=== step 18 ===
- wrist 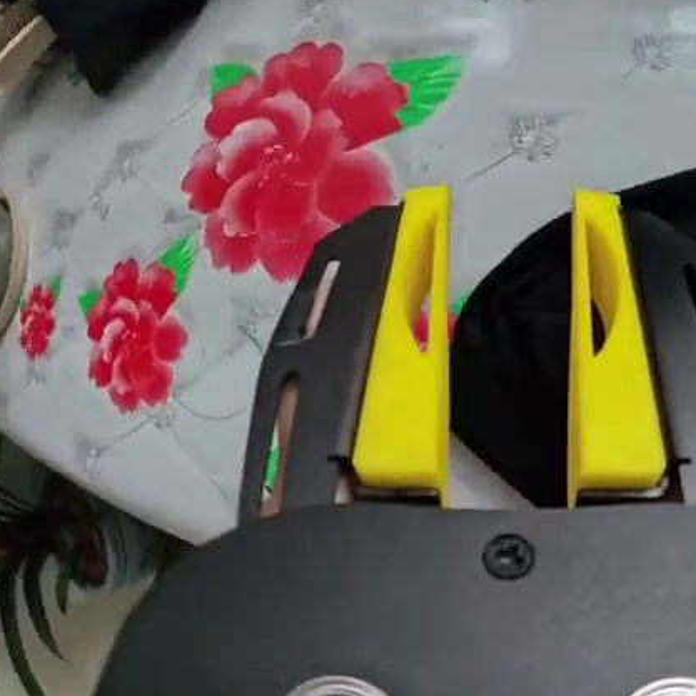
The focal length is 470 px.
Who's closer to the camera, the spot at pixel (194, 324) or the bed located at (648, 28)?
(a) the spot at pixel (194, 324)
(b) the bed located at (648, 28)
(b) the bed located at (648, 28)
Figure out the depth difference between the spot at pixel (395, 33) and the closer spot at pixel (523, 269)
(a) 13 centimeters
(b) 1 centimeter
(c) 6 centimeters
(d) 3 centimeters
(c) 6 centimeters
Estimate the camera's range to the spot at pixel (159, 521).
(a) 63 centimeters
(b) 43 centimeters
(b) 43 centimeters
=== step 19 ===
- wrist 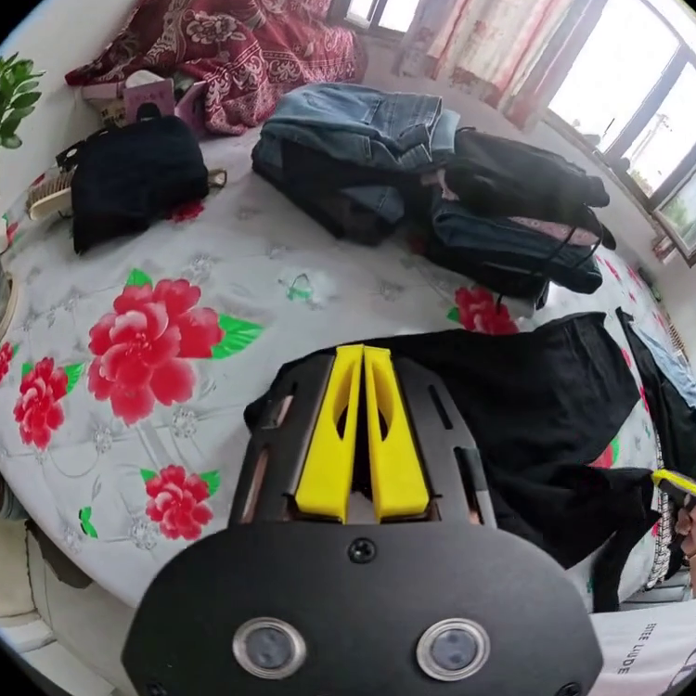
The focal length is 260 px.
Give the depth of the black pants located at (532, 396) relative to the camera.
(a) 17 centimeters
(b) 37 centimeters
(b) 37 centimeters
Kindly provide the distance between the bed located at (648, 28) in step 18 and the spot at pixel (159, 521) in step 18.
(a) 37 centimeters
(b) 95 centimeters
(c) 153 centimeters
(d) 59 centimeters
(d) 59 centimeters
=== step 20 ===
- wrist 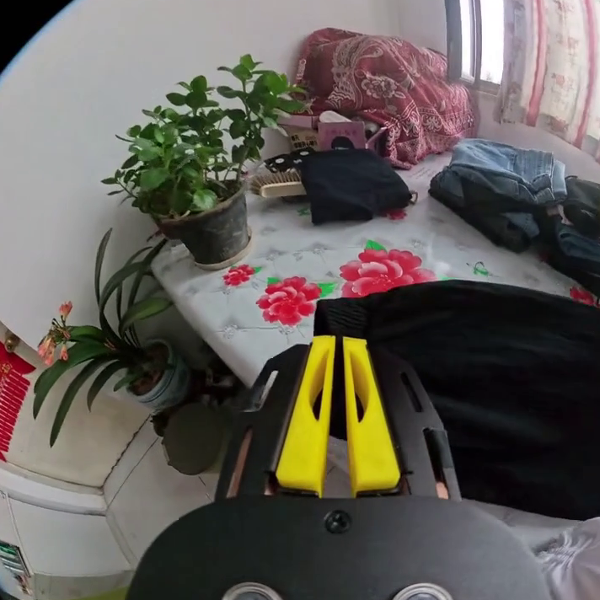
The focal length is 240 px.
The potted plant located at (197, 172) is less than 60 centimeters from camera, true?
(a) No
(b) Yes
(b) Yes
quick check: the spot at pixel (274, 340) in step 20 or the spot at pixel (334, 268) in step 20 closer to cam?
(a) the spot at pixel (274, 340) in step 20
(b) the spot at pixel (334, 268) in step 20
(a) the spot at pixel (274, 340) in step 20
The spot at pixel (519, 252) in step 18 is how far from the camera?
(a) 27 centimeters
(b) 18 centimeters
(a) 27 centimeters
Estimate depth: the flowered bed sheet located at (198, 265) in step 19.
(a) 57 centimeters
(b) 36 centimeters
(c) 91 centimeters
(b) 36 centimeters
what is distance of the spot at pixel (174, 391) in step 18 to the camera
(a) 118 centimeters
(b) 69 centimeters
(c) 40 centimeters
(c) 40 centimeters
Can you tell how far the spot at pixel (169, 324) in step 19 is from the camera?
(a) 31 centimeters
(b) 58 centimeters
(a) 31 centimeters
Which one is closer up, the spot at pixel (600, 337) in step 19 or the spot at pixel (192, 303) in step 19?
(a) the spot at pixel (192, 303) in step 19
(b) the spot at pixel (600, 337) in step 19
(a) the spot at pixel (192, 303) in step 19
